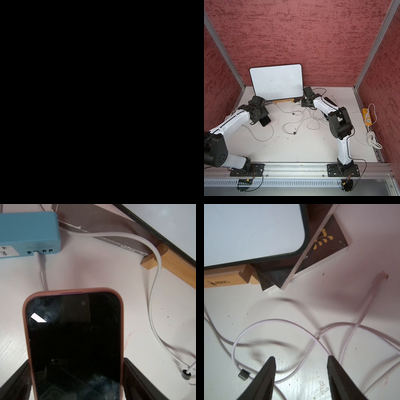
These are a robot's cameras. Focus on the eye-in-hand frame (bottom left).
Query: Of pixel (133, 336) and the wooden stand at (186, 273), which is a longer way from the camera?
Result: pixel (133, 336)
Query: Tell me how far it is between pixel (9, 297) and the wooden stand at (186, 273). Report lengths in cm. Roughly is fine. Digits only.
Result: 27
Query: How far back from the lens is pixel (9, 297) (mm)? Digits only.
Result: 149
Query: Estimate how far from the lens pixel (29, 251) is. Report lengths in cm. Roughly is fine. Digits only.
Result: 14
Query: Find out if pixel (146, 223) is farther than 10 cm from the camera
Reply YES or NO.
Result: YES
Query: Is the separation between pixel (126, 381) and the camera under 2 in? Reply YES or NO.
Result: NO
